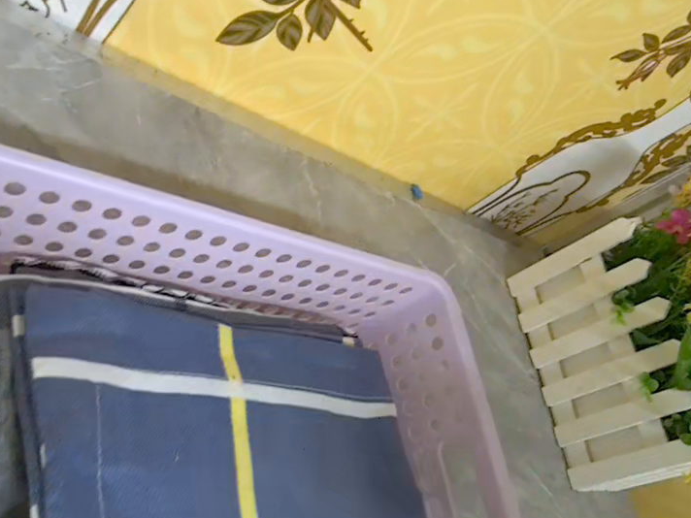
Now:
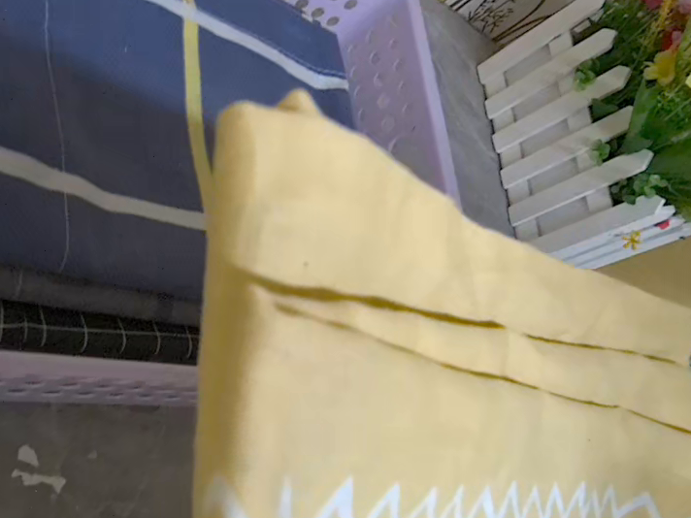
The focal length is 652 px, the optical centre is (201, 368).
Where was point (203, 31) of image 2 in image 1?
[250, 404]
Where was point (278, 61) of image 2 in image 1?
[324, 406]
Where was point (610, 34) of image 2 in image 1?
[644, 264]
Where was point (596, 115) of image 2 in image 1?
[639, 345]
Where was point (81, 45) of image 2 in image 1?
[133, 478]
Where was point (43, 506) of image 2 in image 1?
out of view
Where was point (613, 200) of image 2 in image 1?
[668, 434]
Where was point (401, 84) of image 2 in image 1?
[445, 389]
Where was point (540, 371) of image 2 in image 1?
out of view
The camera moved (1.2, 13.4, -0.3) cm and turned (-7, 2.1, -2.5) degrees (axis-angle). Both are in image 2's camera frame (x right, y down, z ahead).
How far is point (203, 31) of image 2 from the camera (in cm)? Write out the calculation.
Match in image 1: (250, 404)
Lens distortion: small, but non-square pixels can throw off triangulation
Depth by eye ≈ 31.8 cm
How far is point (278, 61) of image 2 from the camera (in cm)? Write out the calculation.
Match in image 1: (324, 406)
Lens distortion: small, but non-square pixels can throw off triangulation
Depth by eye ≈ 34.8 cm
